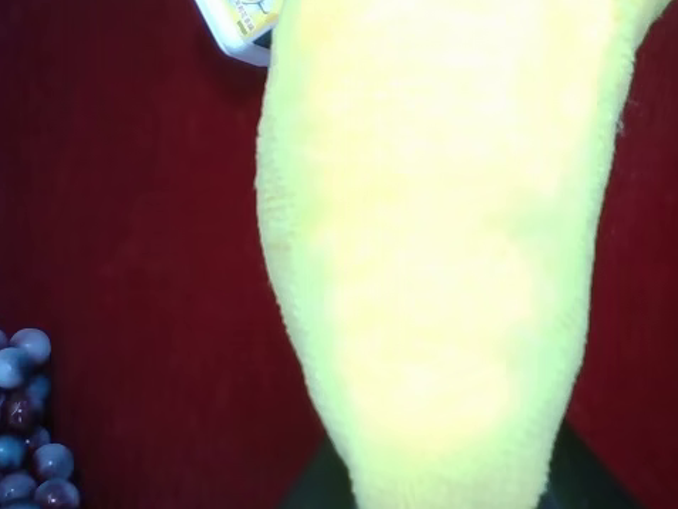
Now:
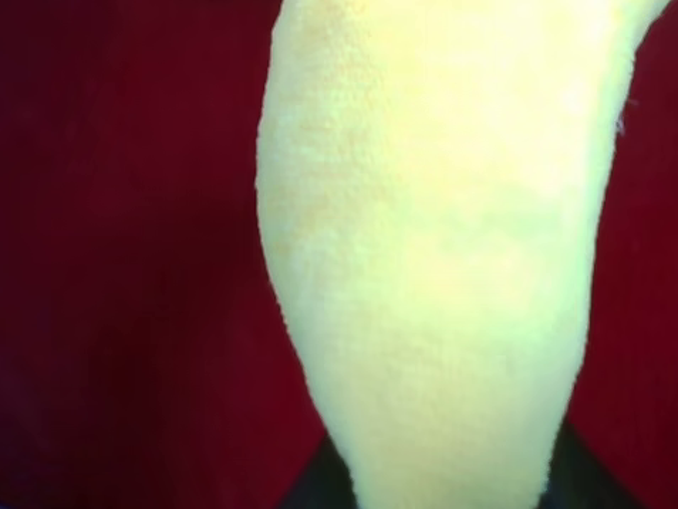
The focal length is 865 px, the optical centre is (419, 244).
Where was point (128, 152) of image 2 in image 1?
[227, 259]
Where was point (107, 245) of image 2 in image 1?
[234, 339]
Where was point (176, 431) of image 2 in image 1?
hidden
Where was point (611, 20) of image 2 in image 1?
moved
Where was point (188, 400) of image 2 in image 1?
hidden
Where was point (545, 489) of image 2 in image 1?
moved
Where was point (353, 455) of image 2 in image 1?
moved
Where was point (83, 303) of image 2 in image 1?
[231, 393]
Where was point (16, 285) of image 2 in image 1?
[177, 394]
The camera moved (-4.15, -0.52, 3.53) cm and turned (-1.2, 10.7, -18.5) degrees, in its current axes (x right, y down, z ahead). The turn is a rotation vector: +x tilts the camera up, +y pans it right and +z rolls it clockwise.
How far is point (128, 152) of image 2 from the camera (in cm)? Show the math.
Same point in image 1: (227, 259)
Lens distortion: small
Without the rotation = (227, 259) rotated by (1.2, -10.7, 18.5) degrees = (59, 149)
Shift in x = 59 - 128 = -69 px
Pixels from centre = 59 - 419 = -360 px
Depth = (focal length × move right - pixels from centre × move ahead) / shift = (865 × (-4.15) - (-360) × 3.53) / (-69) = (-3589.75 - (-1270.8)) / (-69) = -2318.95 / (-69) = 33.6 cm
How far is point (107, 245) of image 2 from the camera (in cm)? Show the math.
Same point in image 1: (234, 339)
Lens distortion: small
Without the rotation = (234, 339) rotated by (1.2, -10.7, 18.5) degrees = (40, 232)
Shift in x = 40 - 107 = -67 px
Pixels from centre = 40 - 419 = -379 px
Depth = (focal length × move right - pixels from centre × move ahead) / shift = (865 × (-4.15) - (-379) × 3.53) / (-67) = (-3589.75 - (-1337.87)) / (-67) = -2251.88 / (-67) = 33.6 cm
